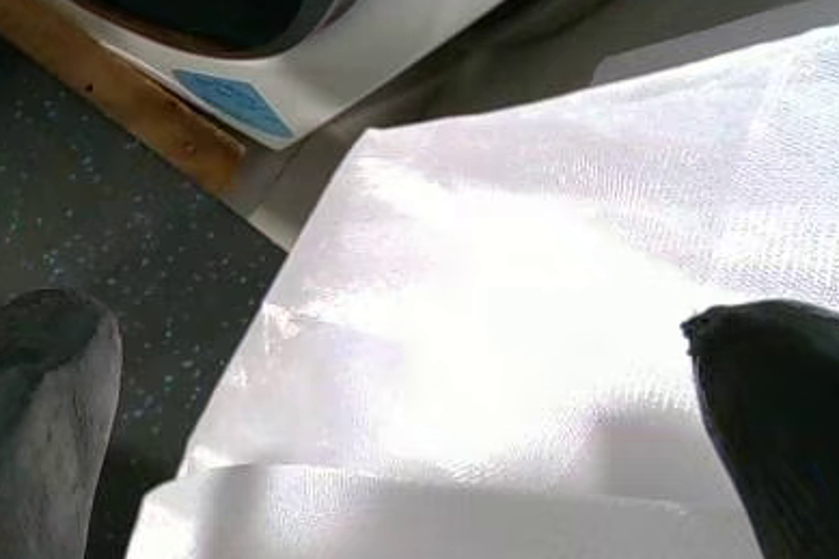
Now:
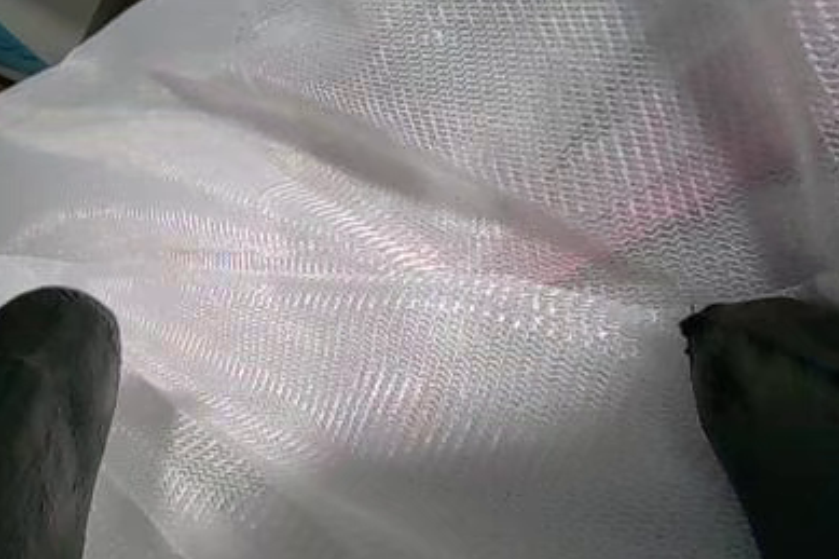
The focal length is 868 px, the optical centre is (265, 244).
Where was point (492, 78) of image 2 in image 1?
out of view
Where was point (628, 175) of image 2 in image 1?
out of view
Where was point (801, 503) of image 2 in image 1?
out of view
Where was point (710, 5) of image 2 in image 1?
out of view
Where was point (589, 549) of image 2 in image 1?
out of view
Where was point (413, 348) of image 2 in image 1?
out of view
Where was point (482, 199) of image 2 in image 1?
out of view
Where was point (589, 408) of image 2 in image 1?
out of view
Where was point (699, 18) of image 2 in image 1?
out of view
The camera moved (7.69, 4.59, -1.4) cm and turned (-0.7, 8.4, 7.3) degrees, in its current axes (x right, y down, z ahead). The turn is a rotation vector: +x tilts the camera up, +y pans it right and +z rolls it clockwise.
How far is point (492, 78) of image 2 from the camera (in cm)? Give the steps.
Same point in image 1: out of view, so can't triangulate
Depth ≈ 11.0 cm
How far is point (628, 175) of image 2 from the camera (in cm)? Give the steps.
Same point in image 1: out of view, so can't triangulate
Depth ≈ 10.2 cm
